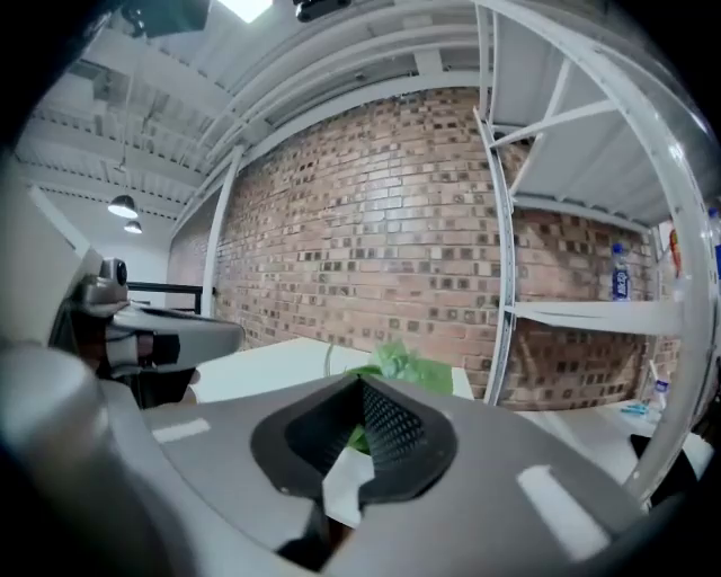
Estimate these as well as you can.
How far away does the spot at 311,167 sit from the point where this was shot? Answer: 97.6 centimetres
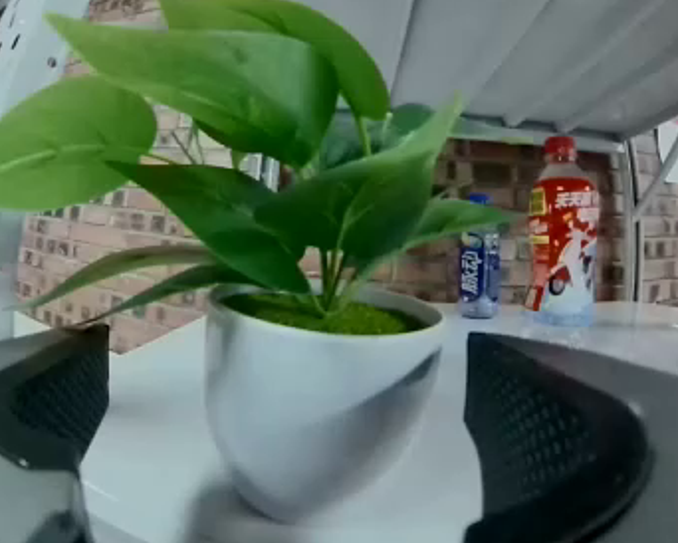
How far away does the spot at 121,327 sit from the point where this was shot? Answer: 73.1 centimetres
